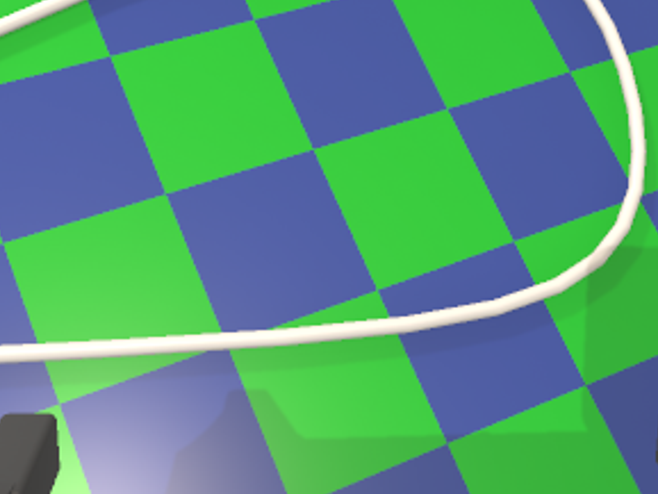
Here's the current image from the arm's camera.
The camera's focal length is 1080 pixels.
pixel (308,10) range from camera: 30 cm
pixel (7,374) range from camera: 24 cm
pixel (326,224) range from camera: 28 cm
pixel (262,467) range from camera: 25 cm
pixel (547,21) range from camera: 32 cm
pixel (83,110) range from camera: 27 cm
